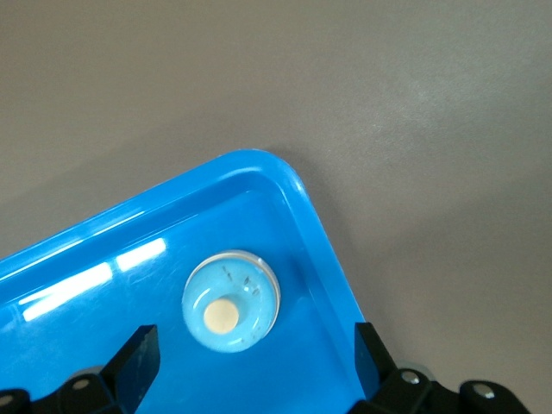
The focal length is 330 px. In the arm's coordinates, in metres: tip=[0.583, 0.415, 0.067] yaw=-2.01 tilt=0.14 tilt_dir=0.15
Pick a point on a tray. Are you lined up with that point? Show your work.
Tray: at (78, 292)
Spot straight below the gripper: (265, 305)
Error right in the picture ≈ -0.140 m
Error up in the picture ≈ 0.000 m
Picture right, in the arm's axes = (cos(yaw), sin(yaw)) = (cos(-2.01), sin(-2.01)) = (-0.425, -0.905)
Picture up, in the arm's axes = (-sin(yaw), cos(yaw)) = (0.905, -0.425)
Move = error right * picture right + error up * picture up = -0.140 * (-0.425, -0.905) + 0.000 * (0.905, -0.425) = (0.060, 0.127) m
New position = tip + move = (0.583, 0.415) + (0.060, 0.127) = (0.643, 0.542) m
Length of the move = sqrt(0.060^2 + 0.127^2) = 0.140 m
Lined up (within 0.02 m)? 0.140 >= 0.02, so no
